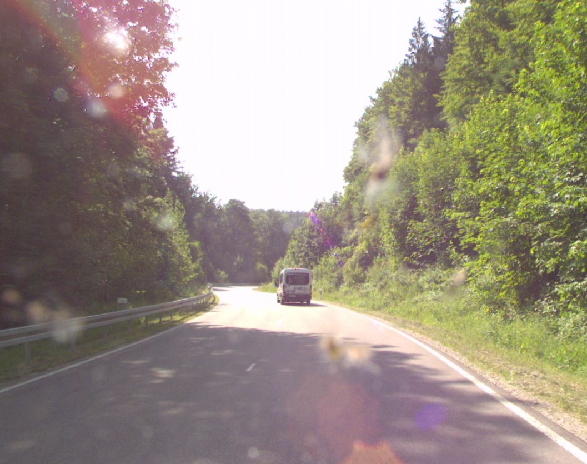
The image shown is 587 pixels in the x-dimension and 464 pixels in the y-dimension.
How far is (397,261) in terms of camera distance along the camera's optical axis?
133 ft

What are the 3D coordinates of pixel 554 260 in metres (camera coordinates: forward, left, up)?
(13.17, -6.72, -0.71)

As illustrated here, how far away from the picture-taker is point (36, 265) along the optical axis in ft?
72.0

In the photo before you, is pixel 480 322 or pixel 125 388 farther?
pixel 480 322

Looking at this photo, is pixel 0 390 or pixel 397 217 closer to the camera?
pixel 0 390

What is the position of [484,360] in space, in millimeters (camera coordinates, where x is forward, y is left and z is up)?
(9611, -3609, -2363)

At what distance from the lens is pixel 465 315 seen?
64.5ft

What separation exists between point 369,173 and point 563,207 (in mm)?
64379

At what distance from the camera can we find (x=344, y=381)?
8.10 metres

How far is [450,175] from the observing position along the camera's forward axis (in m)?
30.8

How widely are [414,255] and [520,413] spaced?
32.1 m

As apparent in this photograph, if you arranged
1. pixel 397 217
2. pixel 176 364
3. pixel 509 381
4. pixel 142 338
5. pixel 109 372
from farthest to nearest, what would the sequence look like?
pixel 397 217
pixel 142 338
pixel 176 364
pixel 109 372
pixel 509 381

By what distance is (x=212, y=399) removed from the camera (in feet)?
23.4

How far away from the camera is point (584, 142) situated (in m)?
11.6

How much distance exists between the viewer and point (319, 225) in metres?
74.4

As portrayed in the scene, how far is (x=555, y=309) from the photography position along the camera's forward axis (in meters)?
13.8

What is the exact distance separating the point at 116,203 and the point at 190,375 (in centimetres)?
3676

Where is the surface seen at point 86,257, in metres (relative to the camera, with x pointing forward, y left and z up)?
(19.90, 7.19, -0.94)

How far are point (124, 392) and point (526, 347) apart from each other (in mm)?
8892

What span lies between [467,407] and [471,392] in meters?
0.94

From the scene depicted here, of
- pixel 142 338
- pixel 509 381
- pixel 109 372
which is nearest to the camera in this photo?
pixel 509 381

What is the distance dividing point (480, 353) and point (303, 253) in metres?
67.5

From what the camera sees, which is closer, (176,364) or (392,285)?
(176,364)
